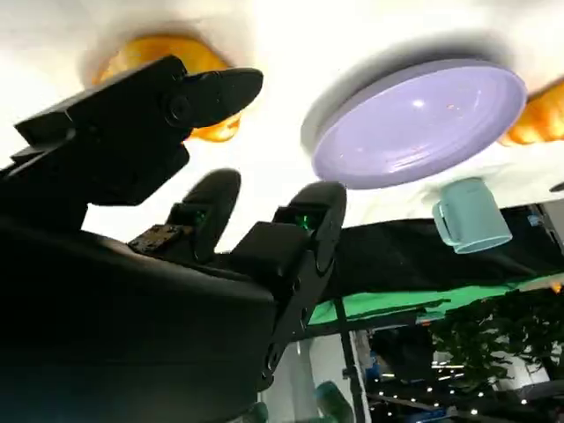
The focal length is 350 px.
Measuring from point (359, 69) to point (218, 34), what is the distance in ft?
0.351

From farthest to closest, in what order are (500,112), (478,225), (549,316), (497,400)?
(497,400)
(549,316)
(478,225)
(500,112)

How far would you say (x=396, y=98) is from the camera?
0.291 metres

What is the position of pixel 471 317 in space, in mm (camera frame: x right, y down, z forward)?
(1795, 975, 3247)

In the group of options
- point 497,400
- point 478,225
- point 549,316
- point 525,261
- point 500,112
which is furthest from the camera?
point 497,400

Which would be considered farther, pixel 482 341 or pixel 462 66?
pixel 482 341

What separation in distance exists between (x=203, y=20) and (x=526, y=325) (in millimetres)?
3676

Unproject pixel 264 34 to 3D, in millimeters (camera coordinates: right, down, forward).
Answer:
(-11, -112, 213)

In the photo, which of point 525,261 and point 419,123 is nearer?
point 419,123

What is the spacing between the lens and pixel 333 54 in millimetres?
237

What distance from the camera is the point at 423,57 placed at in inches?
10.03

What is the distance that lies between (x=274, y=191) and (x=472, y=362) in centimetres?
358.4

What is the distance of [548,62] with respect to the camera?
28.6 centimetres

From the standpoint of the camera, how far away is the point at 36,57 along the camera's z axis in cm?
20.1

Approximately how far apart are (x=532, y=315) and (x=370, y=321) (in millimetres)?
2554

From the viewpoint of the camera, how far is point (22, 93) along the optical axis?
8.84 inches

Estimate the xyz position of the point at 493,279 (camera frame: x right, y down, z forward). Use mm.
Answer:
(586, 180, 950)

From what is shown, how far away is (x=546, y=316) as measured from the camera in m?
2.902

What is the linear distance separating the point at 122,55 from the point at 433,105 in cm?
25.7

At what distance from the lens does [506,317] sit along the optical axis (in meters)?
3.069

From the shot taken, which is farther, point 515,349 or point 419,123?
point 515,349

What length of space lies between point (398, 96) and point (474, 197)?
275mm

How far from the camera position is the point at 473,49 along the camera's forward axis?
0.258m
